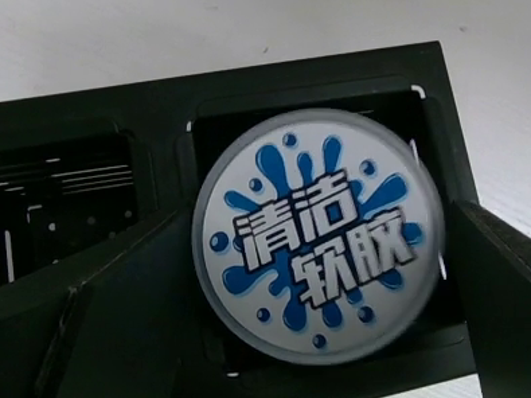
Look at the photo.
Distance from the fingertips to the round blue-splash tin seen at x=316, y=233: two centimetres.
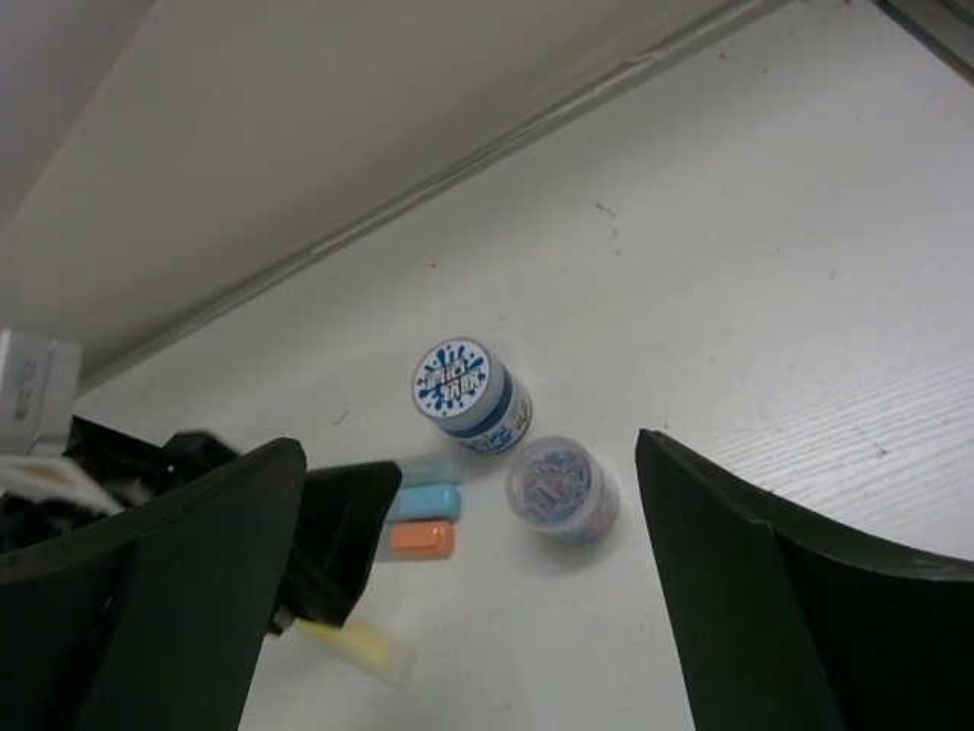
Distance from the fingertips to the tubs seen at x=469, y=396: twenty-five centimetres.
